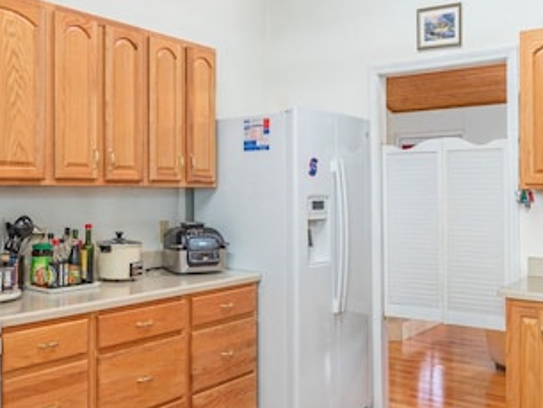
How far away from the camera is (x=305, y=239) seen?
3259 mm

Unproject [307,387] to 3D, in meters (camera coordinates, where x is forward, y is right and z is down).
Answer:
(3.28, 0.18, 0.97)

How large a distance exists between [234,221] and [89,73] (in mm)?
1150

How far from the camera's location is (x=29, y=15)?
2544 mm

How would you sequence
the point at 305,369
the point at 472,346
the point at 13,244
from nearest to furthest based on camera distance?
the point at 13,244
the point at 305,369
the point at 472,346

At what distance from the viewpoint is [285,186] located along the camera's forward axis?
10.6 ft

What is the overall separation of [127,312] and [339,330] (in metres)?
1.40

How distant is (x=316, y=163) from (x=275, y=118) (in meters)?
0.33

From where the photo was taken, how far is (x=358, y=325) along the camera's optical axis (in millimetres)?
3711

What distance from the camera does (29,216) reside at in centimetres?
288

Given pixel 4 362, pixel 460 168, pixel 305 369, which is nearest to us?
pixel 4 362

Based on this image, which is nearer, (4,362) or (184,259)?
(4,362)

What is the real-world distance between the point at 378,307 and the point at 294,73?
165 cm

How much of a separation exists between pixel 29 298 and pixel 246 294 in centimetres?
116

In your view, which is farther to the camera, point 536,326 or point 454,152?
point 454,152

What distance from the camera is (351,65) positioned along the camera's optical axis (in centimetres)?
396

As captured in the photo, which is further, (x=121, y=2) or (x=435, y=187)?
(x=435, y=187)

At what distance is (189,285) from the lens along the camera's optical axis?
9.54 feet

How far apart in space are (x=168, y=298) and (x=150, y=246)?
0.83m

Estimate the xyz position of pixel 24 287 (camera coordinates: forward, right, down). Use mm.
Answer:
(2741, -1139, 383)

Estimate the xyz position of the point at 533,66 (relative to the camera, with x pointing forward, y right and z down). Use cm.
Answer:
(303, 125, -66)

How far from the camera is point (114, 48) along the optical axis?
294cm

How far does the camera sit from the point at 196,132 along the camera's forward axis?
340 centimetres
